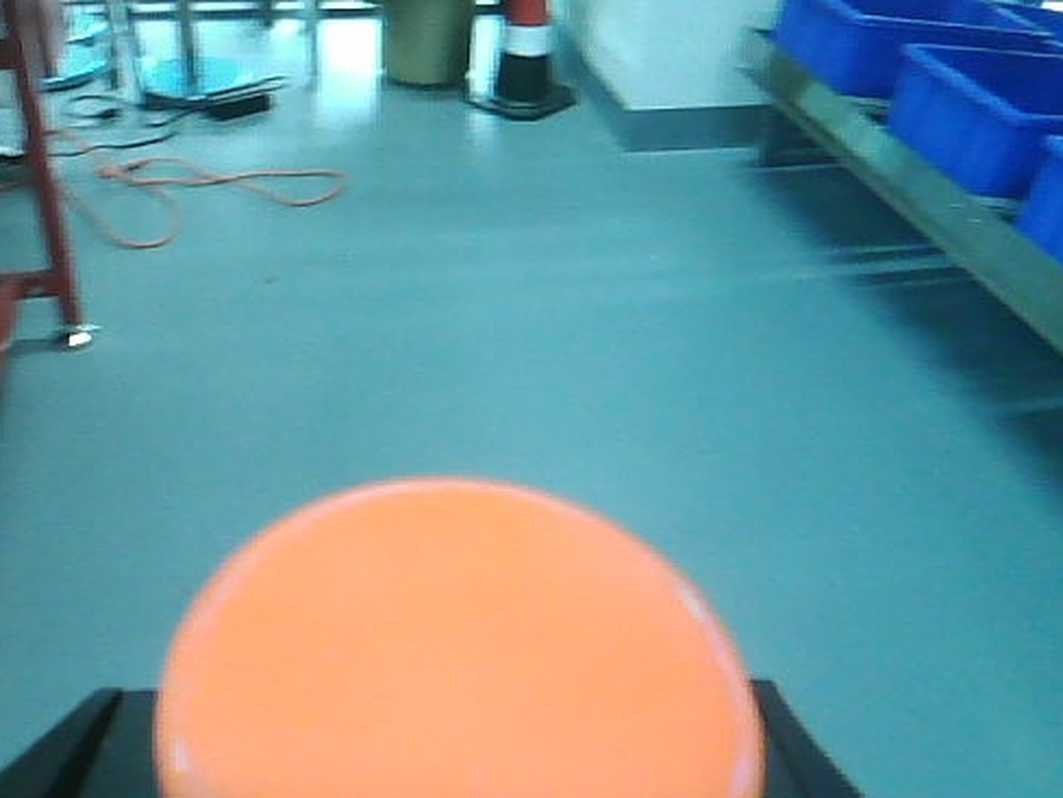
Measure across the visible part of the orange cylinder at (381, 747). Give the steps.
Physical size ≈ 4.9 cm
Opposite edges: (155, 747), (764, 747)
Size in the image = 764 - 155 = 609 px
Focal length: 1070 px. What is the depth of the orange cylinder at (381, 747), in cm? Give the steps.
Distance from the camera = focal length × physical size / size in the image = 1070 × 4.9 / 609 = 8.6 cm
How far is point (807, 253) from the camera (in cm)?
252.0
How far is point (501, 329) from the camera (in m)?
2.217
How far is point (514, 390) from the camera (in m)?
2.030
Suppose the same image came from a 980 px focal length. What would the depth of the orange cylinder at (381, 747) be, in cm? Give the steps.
Distance from the camera = focal length × physical size / size in the image = 980 × 4.9 / 609 = 7.9 cm
